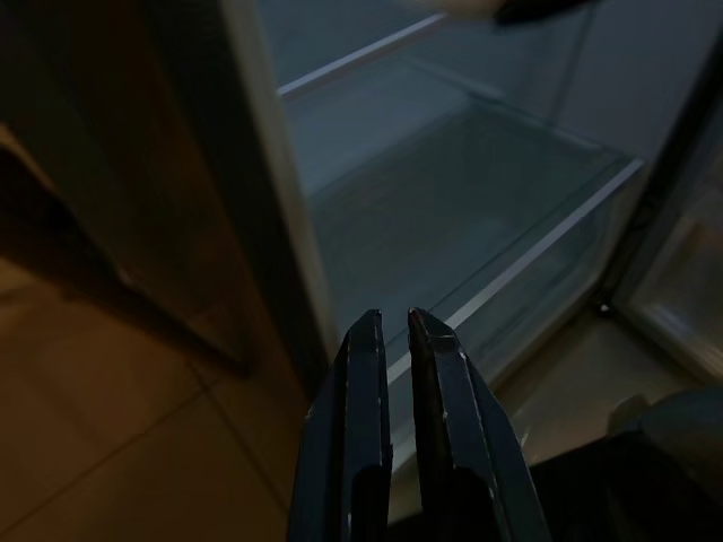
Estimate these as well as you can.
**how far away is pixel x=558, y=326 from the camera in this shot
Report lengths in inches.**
Depth: 28.3 in.

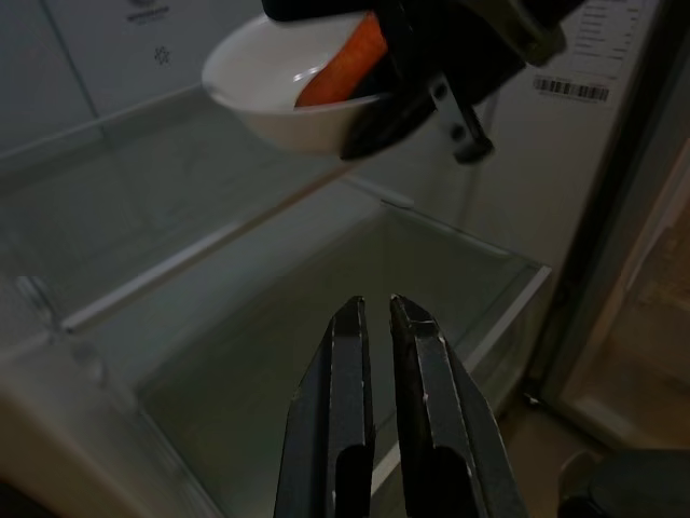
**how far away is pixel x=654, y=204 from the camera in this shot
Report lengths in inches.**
Depth: 16.2 in.

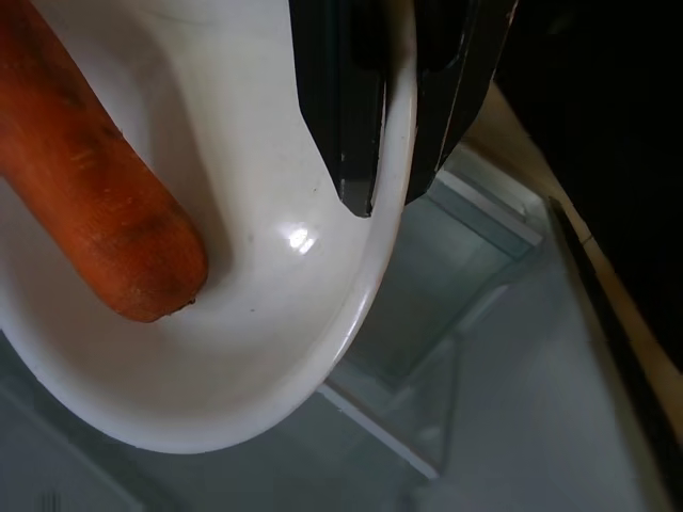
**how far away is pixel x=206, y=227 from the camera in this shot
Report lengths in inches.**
Depth: 5.6 in.

